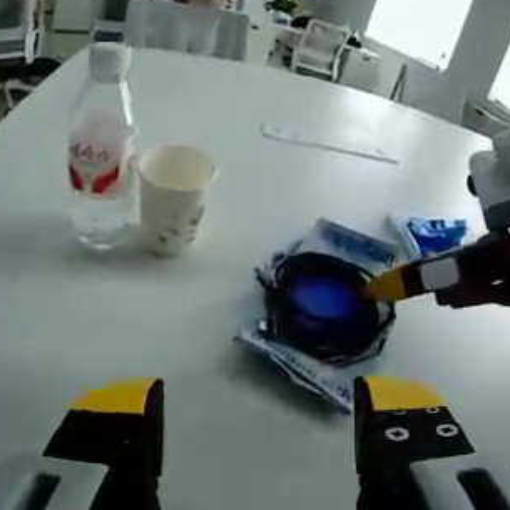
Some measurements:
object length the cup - 9.7 centimeters
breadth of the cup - 5.2 centimeters
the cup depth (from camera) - 30.5 centimeters
